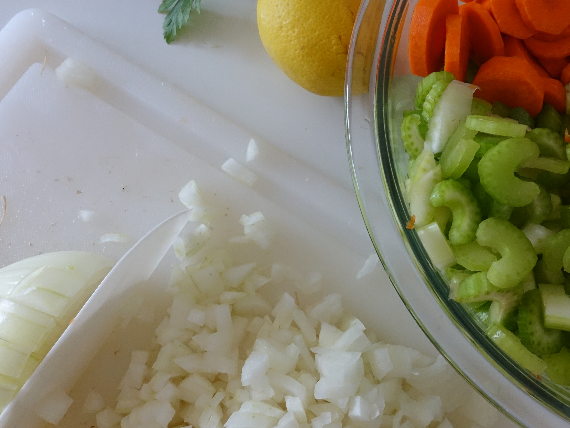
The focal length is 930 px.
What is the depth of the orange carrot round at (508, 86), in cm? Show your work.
Edges: (475, 75), (544, 97)
Actual size ≈ 3.4 cm
Size in pixels = √((544 - 475)² + (97 - 75)²) = 72 px
Distance from the camera = focal length · actual size / size in pixels = 930 · 3.4 / 72 = 43.9 cm
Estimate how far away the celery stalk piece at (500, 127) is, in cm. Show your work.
Edges: (465, 120), (527, 129)
Actual size ≈ 2.8 cm
Size in pixels = √((527 - 465)² + (129 - 120)²) = 63 px
Distance from the camera = focal length · actual size / size in pixels = 930 · 2.8 / 63 = 41.3 cm
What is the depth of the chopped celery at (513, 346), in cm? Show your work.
Edges: (490, 325), (542, 373)
Actual size ≈ 3.1 cm
Size in pixels = √((542 - 490)² + (373 - 325)²) = 71 px
Distance from the camera = focal length · actual size / size in pixels = 930 · 3.1 / 71 = 40.6 cm
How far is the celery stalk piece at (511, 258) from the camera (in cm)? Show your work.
Edges: (494, 217), (514, 286)
Actual size ≈ 3.1 cm
Size in pixels = √((514 - 494)² + (286 - 217)²) = 72 px
Distance from the camera = focal length · actual size / size in pixels = 930 · 3.1 / 72 = 40.0 cm
